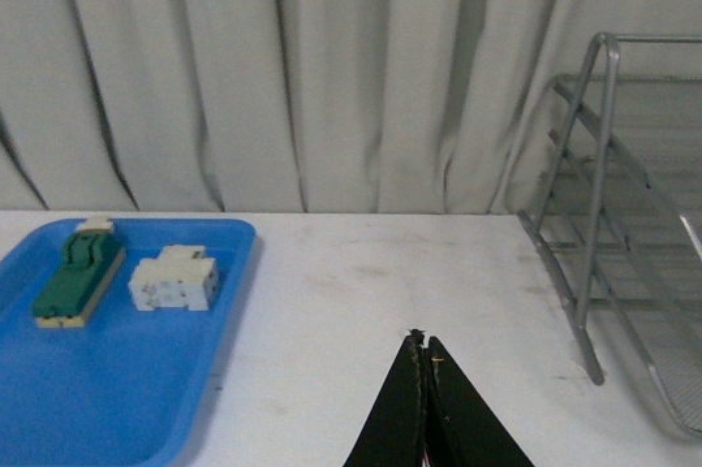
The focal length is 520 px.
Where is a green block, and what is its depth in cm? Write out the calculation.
Position in the image: (78, 276)
Opposite edges: (51, 326), (111, 222)
Apparent span = √((111 − 51)² + (326 − 222)²) = 120 px
Actual span ≈ 12.4 cm
Depth = focal length × actual span ÷ apparent span = 520 × 12.4 ÷ 120 = 53.7 cm
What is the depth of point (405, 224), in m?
0.662
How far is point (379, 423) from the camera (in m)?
0.073
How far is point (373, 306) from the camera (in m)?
0.529
